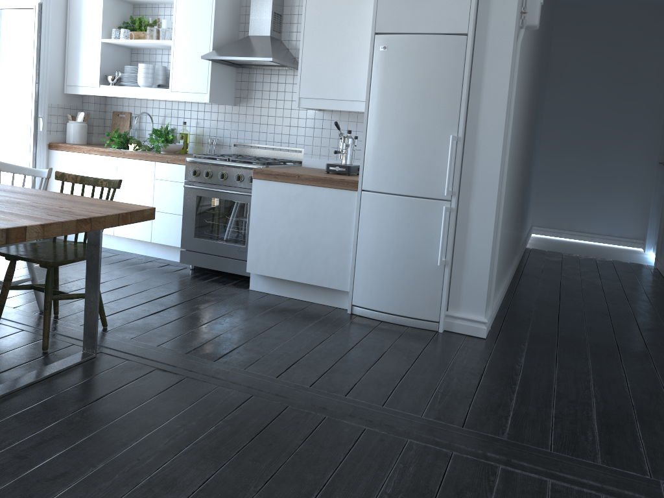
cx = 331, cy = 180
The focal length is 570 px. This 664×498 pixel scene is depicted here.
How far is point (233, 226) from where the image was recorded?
427cm

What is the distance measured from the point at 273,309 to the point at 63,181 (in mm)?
1478

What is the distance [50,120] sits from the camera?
5.14m

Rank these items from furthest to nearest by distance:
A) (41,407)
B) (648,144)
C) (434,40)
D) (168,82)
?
(648,144) > (168,82) > (434,40) > (41,407)

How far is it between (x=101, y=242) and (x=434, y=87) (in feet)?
6.71

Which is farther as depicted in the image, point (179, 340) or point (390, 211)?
point (390, 211)

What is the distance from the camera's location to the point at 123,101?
5.44 m

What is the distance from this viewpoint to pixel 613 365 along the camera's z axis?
320 cm

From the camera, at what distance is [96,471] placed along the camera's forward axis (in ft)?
6.13

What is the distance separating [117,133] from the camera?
16.2 feet

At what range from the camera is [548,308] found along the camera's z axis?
4.23 m

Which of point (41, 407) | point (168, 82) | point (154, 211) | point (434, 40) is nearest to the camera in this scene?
point (41, 407)

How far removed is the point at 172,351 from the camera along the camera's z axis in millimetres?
2893

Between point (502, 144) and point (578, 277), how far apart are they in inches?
103

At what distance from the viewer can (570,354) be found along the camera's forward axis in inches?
131

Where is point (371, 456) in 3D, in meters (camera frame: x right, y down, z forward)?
(0.15, 1.01, 2.09)

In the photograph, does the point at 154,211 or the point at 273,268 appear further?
the point at 273,268

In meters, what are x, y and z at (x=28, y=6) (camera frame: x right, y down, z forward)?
(-2.56, -1.47, 4.81)

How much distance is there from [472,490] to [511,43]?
7.89 feet

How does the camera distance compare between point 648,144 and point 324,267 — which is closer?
point 324,267

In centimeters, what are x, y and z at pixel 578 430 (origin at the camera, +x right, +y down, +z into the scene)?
(104, 105, 241)

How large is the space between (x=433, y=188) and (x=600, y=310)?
1.88 metres

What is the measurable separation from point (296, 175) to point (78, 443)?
2.16 meters
